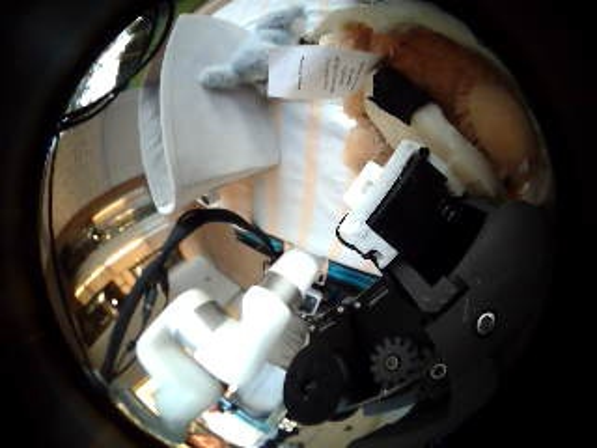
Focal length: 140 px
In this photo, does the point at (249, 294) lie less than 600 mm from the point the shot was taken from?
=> Yep.
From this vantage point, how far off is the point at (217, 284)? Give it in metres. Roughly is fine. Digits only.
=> 3.09
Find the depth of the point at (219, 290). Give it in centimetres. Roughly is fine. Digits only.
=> 296
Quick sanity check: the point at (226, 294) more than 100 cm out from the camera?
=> Yep.
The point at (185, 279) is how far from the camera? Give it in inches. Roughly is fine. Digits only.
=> 121
